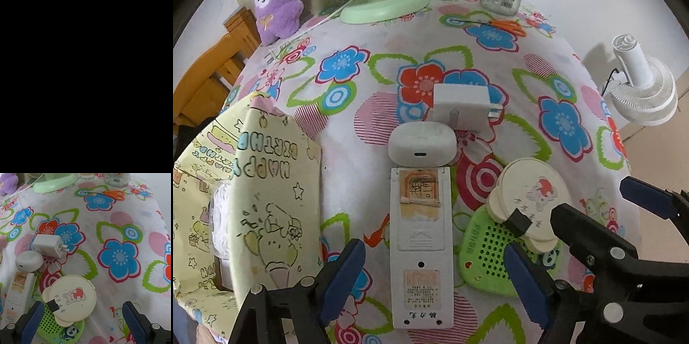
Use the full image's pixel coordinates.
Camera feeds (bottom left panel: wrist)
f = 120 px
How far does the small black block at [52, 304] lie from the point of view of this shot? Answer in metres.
~0.161 m
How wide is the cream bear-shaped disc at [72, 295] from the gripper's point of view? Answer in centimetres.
~7.4 cm
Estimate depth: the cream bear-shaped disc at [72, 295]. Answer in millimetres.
~168 mm
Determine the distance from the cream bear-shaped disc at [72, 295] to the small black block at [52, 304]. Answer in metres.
~0.033 m
